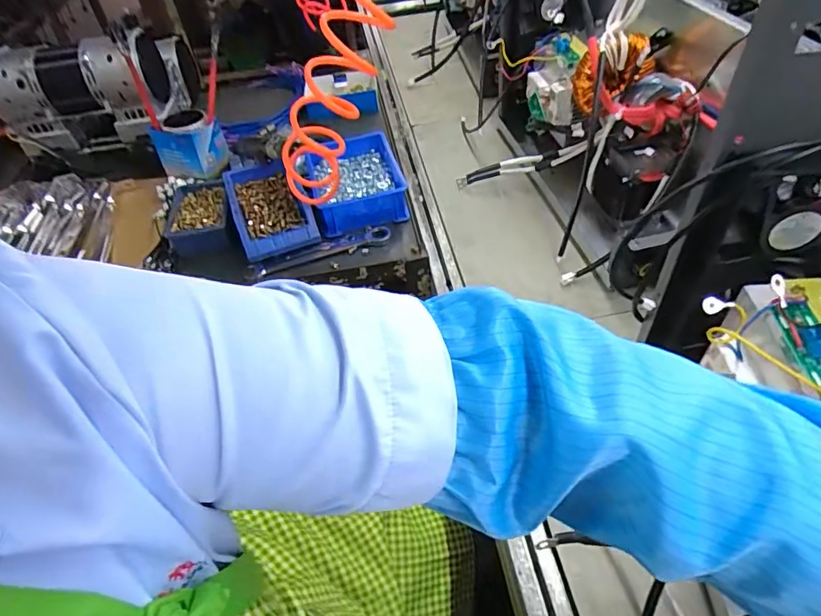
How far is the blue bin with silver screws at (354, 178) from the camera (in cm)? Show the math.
Endpoints: (314, 208), (407, 187)
True size ~ 16.8 cm
Size in pixels = sqrt((407 - 314)**2 + (208 - 187)**2) = 95 px
Focal length ~ 490 px
Distance from the camera = focal length * true size / size in pixels = 490 * 16.8 / 95 = 86.7 cm
